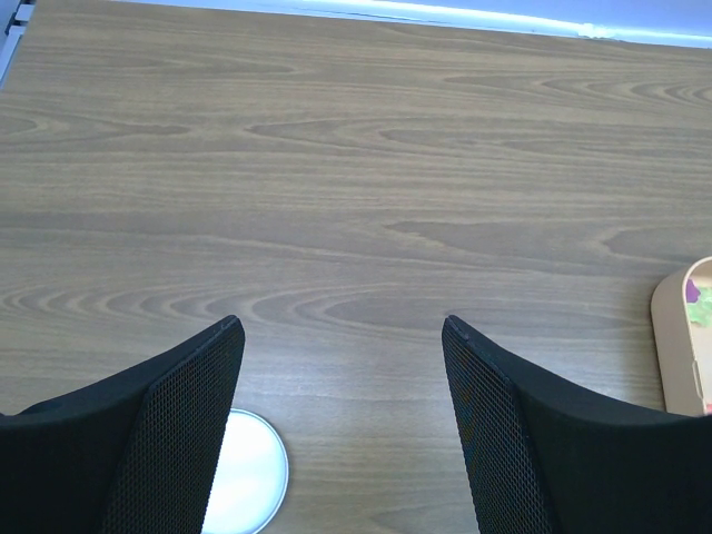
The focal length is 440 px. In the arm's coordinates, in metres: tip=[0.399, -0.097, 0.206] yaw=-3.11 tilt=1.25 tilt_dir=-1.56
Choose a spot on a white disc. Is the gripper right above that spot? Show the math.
White disc: at (248, 492)
Going straight down, the gripper lands at: (335, 390)
Error right in the picture ≈ -0.058 m
Error up in the picture ≈ -0.067 m
Picture right, in the arm's axes = (cos(yaw), sin(yaw)) = (cos(-3.11), sin(-3.11)) = (-1.000, -0.032)
Picture up, in the arm's axes = (-sin(yaw), cos(yaw)) = (0.032, -1.000)
Move = error right · picture right + error up · picture up = -0.058 · (-1.000, -0.032) + (-0.067) · (0.032, -1.000) = (0.056, 0.069) m
Goal = tip + move = (0.399, -0.097) + (0.056, 0.069) = (0.455, -0.028) m
Distance to move = √(0.056² + 0.069²) = 0.089 m
Lined up (within 0.02 m)? 0.089 ≥ 0.02, so no
